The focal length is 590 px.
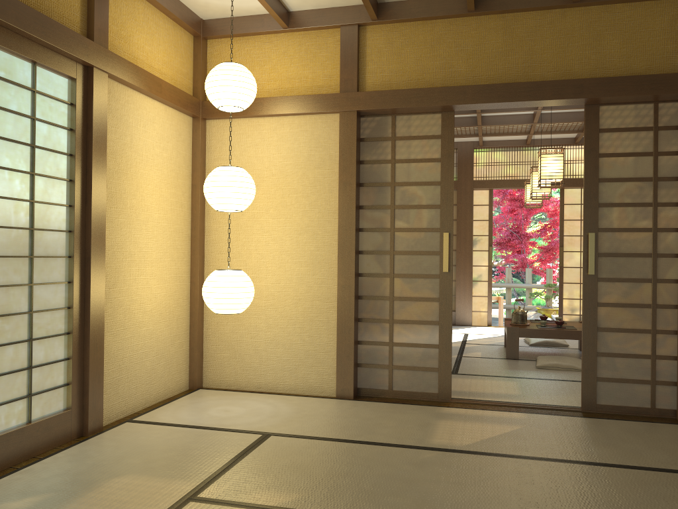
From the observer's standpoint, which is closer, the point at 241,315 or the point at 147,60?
the point at 147,60

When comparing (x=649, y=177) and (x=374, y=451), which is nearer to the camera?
(x=374, y=451)

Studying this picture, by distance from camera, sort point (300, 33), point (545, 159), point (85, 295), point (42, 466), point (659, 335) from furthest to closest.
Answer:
point (545, 159) → point (300, 33) → point (659, 335) → point (85, 295) → point (42, 466)

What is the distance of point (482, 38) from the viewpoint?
4.35 m

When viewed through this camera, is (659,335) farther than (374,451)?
Yes

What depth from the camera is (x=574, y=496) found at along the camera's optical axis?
271 centimetres

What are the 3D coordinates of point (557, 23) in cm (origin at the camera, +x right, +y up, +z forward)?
(157, 166, 423)

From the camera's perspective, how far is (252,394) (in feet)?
15.1

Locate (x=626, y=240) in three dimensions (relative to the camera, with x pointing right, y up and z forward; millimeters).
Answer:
(2063, 102, 4221)

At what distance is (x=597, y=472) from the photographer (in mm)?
3009

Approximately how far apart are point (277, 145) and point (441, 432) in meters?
2.54

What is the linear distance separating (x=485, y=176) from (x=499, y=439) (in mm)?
6594

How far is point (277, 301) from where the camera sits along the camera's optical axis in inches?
187

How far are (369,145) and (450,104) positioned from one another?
2.37ft

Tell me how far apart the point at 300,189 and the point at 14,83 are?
2.18m

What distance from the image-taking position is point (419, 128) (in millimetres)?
4596

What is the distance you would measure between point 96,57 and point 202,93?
135cm

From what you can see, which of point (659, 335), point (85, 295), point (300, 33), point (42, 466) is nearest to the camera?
point (42, 466)

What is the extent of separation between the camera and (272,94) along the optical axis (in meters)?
4.76

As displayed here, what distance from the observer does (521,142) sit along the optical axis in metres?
9.32

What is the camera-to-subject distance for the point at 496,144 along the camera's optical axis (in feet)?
30.9

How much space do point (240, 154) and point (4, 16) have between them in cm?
215

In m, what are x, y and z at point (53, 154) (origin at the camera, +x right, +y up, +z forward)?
(-1.62, 0.57, 3.33)
